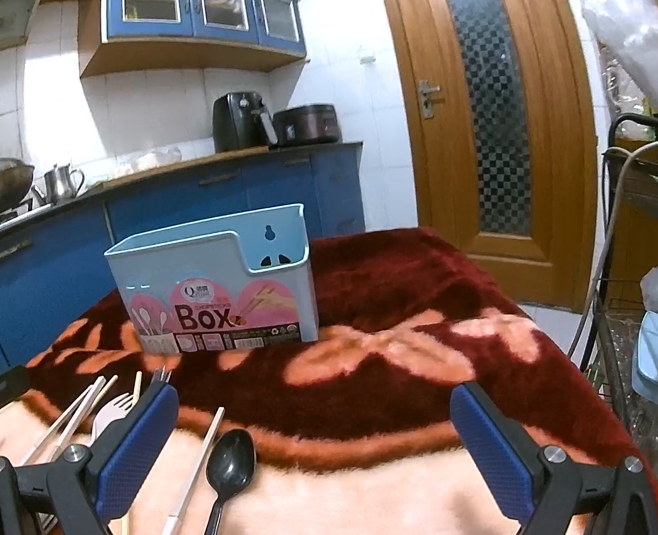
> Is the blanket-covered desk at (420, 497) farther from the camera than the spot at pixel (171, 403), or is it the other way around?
My answer is the blanket-covered desk at (420, 497).
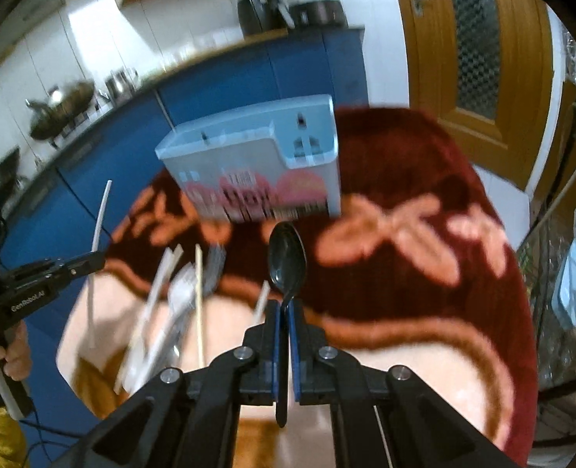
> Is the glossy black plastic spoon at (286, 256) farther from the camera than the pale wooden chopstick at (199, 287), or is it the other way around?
My answer is the pale wooden chopstick.
